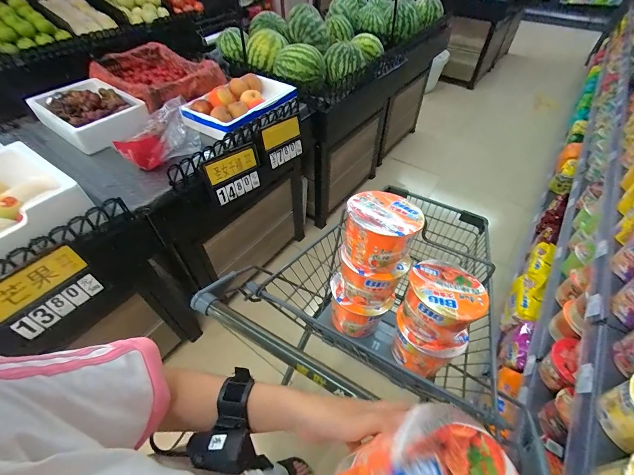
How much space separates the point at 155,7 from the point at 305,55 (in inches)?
60.13

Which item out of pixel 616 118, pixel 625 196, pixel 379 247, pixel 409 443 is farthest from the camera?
pixel 616 118

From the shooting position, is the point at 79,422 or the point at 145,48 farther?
the point at 145,48

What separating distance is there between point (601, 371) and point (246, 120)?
3.845ft

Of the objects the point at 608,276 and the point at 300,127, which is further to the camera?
the point at 300,127

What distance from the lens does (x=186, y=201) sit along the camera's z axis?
0.888 meters

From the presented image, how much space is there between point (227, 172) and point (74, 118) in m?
0.532

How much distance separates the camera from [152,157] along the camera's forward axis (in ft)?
2.879

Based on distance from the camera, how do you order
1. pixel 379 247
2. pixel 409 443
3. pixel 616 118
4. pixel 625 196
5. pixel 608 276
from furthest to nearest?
pixel 616 118 > pixel 625 196 > pixel 608 276 > pixel 379 247 > pixel 409 443

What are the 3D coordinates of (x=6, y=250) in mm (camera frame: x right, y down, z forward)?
(-658, 27, 622)

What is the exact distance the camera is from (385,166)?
237.0 cm

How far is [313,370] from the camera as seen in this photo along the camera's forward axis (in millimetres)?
400

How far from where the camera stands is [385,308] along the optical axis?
25.34 inches

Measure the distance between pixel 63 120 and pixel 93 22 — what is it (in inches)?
49.66

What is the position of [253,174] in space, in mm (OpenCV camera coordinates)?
(-227, -227, 1044)

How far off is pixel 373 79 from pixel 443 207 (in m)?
0.827

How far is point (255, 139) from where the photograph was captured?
104.5cm

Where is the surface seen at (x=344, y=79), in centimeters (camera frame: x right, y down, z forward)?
(12.1, -69.2, 127.3)

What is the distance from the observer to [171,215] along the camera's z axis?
2.918ft

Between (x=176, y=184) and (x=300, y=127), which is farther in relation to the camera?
(x=300, y=127)

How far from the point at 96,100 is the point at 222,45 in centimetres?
66.8

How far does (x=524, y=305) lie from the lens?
117.0cm

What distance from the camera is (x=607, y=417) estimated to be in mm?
565
